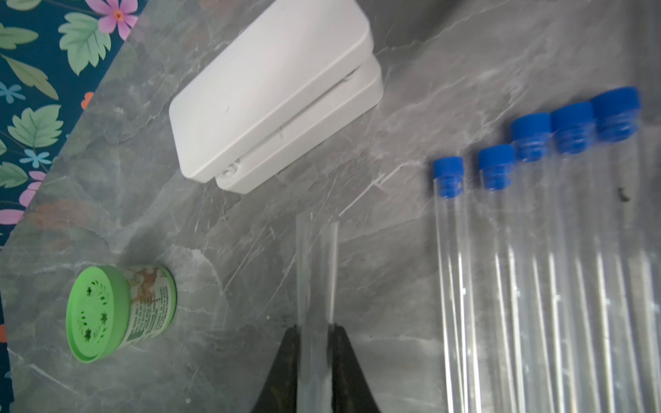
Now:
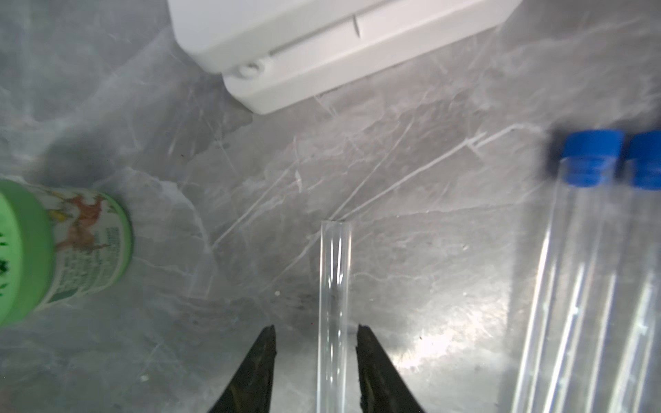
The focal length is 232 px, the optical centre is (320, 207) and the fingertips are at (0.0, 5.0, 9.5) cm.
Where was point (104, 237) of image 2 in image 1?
[158, 293]
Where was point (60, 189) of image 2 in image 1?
[134, 266]
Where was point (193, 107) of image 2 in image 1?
[207, 198]
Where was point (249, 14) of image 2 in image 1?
[215, 149]
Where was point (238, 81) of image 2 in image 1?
[223, 180]
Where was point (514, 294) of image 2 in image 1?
[430, 288]
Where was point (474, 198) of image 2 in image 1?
[386, 220]
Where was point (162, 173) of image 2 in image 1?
[192, 245]
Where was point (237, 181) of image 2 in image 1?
[236, 240]
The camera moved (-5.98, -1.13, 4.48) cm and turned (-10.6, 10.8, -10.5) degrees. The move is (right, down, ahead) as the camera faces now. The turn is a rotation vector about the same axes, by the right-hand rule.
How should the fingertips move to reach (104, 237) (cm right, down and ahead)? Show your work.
In image 1: (158, 293)
Lens distortion: small
With the camera's turn undone = (158, 293) rotated by (10.6, -10.8, 10.5) degrees = (80, 219)
Disparity in x = 80 - 104 = -24 px
Pixels from centre = 80 - 320 = -240 px
Depth = (focal length * move right - pixels from centre * move ahead) / disparity = (232 * (-5.98) - (-240) * 4.48) / (-24) = (-1387.36 - (-1075.2)) / (-24) = -312.16 / (-24) = 13.0 cm
Right of the camera ~ -12.2 cm
Down from the camera ~ 1.5 cm
Offset = (right, down, depth) - fingertips = (-12.2, 1.5, 13.0) - (0.0, 5.0, 9.5) = (-12.2, -3.5, 3.5) cm
If I closed now, would that point be between the fingertips? no
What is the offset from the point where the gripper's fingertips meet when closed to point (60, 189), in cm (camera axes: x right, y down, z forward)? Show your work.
In image 1: (134, 266)
Lens distortion: small
With the camera's turn undone = (134, 266) rotated by (10.6, -10.8, 10.5) degrees = (47, 184)
Disparity in x = 47 - 60 = -13 px
Pixels from centre = 47 - 320 = -273 px
Depth = (focal length * move right - pixels from centre * move ahead) / disparity = (232 * (-5.98) - (-273) * 4.48) / (-13) = (-1387.36 - (-1223.04)) / (-13) = -164.32 / (-13) = 12.6 cm
Right of the camera = (x - centre x) * depth / focal length = (60 - 320) * 12.6 / 232 = -14.1 cm
Down from the camera = (y - centre y) * depth / focal length = (189 - 207) * 12.6 / 232 = -1.0 cm
Offset = (right, down, depth) - fingertips = (-14.1, -1.0, 12.6) - (0.0, 5.0, 9.5) = (-14.1, -6.0, 3.1) cm
If I closed now, would that point be between the fingertips? no
